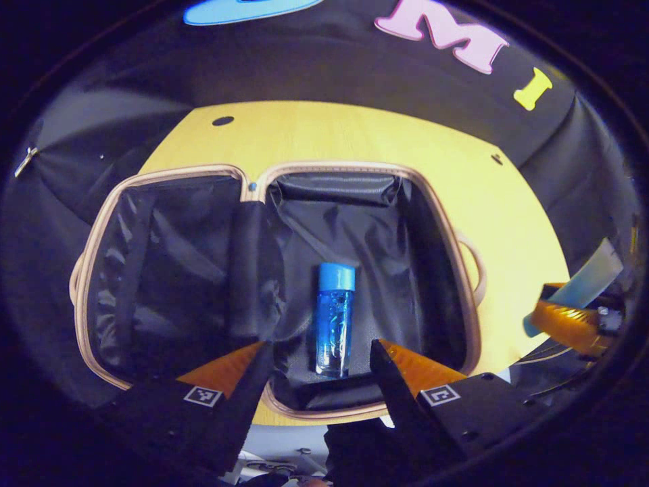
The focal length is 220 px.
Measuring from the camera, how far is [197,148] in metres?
0.36

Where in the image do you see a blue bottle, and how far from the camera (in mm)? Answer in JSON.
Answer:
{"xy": [334, 318], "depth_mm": 208}

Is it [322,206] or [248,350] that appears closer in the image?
[248,350]

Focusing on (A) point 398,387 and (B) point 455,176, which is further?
(B) point 455,176

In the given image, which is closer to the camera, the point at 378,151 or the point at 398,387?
the point at 398,387

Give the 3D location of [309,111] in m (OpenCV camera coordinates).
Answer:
(-0.036, -0.383, 0.455)

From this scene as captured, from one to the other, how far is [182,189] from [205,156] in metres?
0.17

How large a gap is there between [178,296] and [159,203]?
0.14 meters

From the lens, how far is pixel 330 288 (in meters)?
0.22

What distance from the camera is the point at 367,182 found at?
0.896 feet

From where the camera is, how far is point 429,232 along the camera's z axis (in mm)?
246

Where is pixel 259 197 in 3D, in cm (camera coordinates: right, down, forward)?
(-7.1, -5.8, 22.5)

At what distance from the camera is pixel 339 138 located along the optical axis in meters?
0.41

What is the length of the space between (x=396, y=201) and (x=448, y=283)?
0.15 metres

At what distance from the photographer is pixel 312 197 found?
276 millimetres

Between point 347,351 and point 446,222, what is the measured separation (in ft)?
0.66

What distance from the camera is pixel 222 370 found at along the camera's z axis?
3.38 inches

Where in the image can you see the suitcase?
(98,223)

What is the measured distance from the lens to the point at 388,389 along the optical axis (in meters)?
0.09
